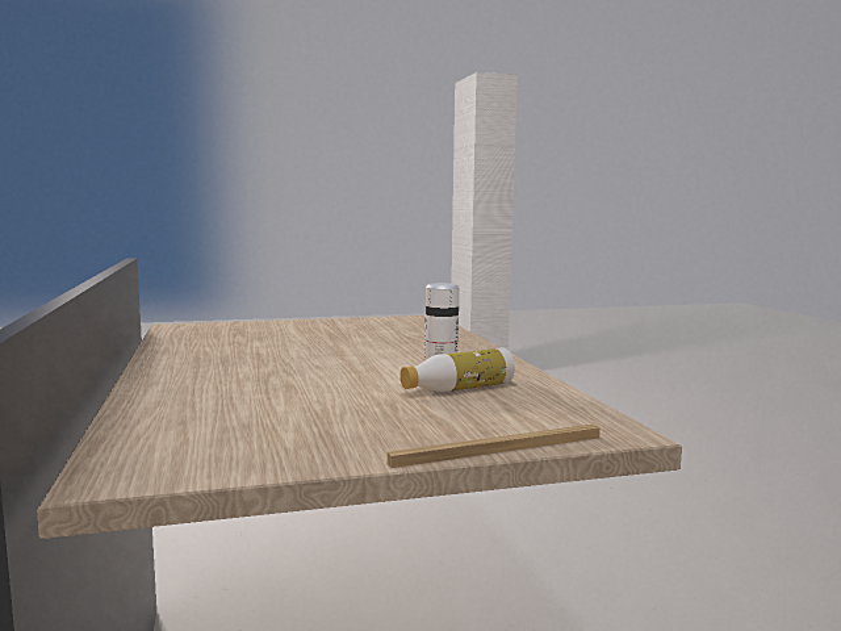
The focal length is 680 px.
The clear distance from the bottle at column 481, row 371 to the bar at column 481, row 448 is 0.198 m.
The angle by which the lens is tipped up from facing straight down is 81°.
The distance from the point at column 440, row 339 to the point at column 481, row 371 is 0.130 m.
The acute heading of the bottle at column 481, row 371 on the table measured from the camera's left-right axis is 29°.
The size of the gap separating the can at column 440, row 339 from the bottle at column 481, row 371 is 0.071 m.
